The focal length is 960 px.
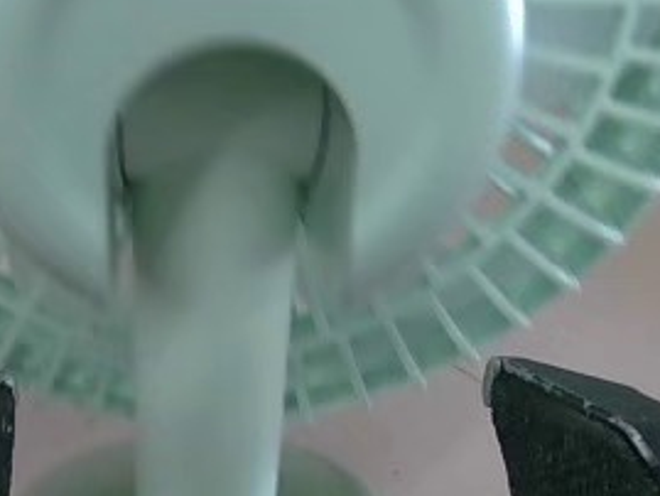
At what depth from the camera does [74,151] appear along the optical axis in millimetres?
72

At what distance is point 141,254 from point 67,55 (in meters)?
0.027

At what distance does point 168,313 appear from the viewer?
0.313ft

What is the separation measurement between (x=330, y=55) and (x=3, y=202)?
2.7 cm

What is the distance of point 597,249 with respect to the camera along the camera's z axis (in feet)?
0.432

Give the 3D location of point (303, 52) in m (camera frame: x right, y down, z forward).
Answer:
(-0.002, -0.014, 0.071)

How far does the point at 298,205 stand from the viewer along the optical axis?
0.088 m

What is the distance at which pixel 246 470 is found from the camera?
118 mm

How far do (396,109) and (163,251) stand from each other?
0.027 meters

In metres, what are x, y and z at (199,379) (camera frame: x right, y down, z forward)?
(-0.014, 0.014, 0.103)

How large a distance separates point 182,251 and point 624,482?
4.2 centimetres

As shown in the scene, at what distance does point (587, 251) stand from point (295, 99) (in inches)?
2.61

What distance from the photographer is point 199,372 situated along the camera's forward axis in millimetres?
102

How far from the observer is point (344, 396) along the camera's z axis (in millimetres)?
143

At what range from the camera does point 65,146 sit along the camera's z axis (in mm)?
71

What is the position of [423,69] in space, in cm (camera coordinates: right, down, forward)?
(0.7, -1.3, 7.3)

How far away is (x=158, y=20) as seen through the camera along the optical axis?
0.068 m
